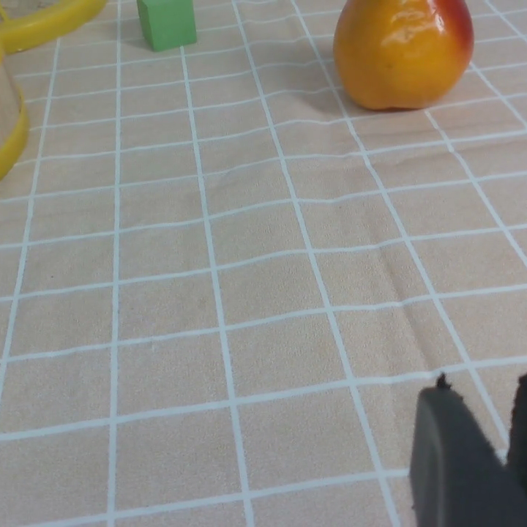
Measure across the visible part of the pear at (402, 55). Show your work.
Real size ≈ 8.0 cm
Edge pixels: (334, 55), (472, 55)
Size in the image = 472 − 334 = 138 px
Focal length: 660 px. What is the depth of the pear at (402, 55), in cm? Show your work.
Distance from the camera = focal length × real size / size in the image = 660 × 8.0 / 138 = 38.3 cm
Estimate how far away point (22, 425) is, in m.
0.268
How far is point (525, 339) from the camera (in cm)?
27.7
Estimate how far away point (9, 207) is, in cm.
37.9
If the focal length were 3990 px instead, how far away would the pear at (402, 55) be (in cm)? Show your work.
Distance from the camera = focal length × real size / size in the image = 3990 × 8.0 / 138 = 231.3 cm
